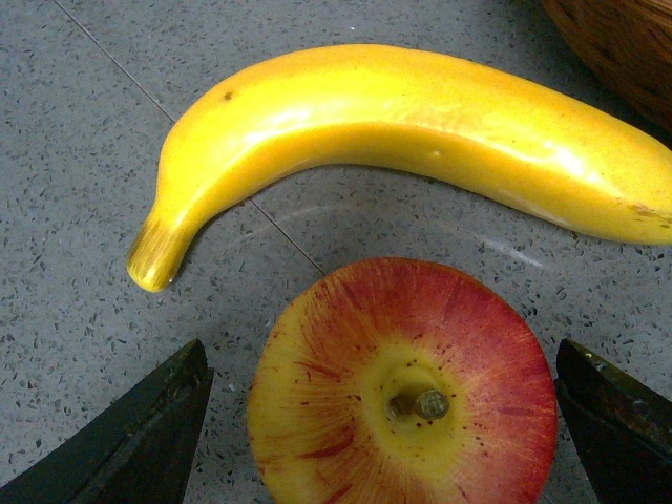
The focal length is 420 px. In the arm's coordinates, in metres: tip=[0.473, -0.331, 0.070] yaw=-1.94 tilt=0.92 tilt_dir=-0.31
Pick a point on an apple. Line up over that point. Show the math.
Apple: at (405, 389)
Where the gripper would land: (372, 346)
Offset right in the image ≈ 0.006 m
Offset up in the image ≈ -0.010 m
Image right, in the arm's axes = (cos(yaw), sin(yaw)) = (cos(-1.94), sin(-1.94)) = (-0.361, -0.933)
Image up, in the arm's axes = (-sin(yaw), cos(yaw)) = (0.933, -0.361)
Move = offset right × image right + offset up × image up = 0.006 × (-0.361, -0.933) + (-0.010) × (0.933, -0.361) = (-0.011, -0.002) m
Target = tip + move = (0.473, -0.331) + (-0.011, -0.002) = (0.462, -0.333) m
Distance to move = √((-0.011)² + (-0.002)²) = 0.011 m
Lined up already (within 0.02 m)? 0.011 < 0.02, so yes
